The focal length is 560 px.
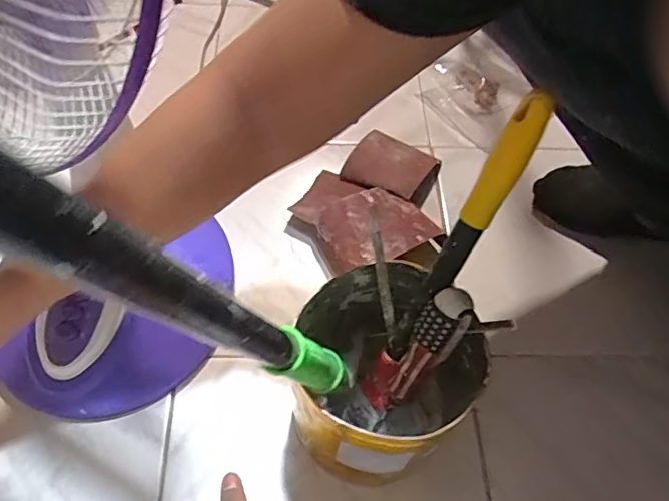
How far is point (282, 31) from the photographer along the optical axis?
1.164 ft

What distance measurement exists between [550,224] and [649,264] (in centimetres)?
12.1

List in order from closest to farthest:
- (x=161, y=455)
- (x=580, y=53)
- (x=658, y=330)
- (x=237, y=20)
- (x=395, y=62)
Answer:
(x=395, y=62)
(x=580, y=53)
(x=161, y=455)
(x=658, y=330)
(x=237, y=20)

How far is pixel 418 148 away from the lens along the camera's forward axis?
0.756m

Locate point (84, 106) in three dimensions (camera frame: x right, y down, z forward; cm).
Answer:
(-16.2, -9.3, 36.2)

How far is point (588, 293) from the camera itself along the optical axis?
654 mm

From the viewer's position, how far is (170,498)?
1.643 ft

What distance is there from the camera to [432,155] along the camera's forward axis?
755mm

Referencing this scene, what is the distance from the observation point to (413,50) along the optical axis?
336 millimetres

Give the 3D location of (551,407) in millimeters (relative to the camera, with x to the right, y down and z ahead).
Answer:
(236, 170, 606)

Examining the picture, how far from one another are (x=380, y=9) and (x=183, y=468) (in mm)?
428

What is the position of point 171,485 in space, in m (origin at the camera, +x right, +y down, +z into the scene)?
(-0.148, 0.213, 0.506)

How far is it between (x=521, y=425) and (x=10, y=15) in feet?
1.873

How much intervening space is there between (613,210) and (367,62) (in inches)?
19.01

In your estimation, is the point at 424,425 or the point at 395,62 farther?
the point at 424,425

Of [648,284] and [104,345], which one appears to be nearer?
[104,345]

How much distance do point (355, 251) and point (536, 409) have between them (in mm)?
261

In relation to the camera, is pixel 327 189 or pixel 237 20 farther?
pixel 237 20

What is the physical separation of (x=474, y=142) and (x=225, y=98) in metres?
0.500

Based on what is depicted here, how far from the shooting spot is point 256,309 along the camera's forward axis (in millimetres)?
606

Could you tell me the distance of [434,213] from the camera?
0.693m

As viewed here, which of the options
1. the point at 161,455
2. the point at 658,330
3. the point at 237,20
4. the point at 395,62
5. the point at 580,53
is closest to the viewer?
the point at 395,62

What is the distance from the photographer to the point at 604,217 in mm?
686
